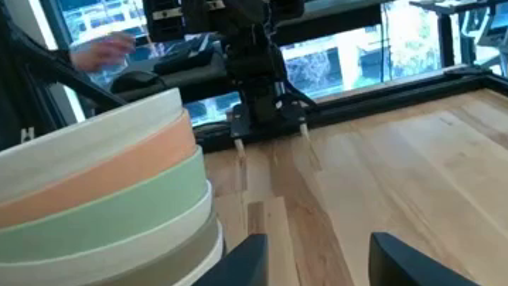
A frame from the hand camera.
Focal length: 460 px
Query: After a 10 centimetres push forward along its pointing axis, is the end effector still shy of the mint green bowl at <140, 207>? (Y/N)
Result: Y
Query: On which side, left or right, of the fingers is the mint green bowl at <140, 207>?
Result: left
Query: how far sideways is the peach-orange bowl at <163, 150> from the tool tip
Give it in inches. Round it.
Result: 3 inches to the left
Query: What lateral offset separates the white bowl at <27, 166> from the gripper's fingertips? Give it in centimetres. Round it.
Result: 13 centimetres to the left
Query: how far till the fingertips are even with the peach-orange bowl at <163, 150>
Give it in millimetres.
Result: 150 millimetres
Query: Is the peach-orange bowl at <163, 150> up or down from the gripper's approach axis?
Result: down
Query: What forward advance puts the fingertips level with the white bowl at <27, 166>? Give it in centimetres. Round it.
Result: 11 centimetres
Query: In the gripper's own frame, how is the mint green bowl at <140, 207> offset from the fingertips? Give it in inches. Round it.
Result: 3 inches to the left, 2 inches down, 5 inches forward
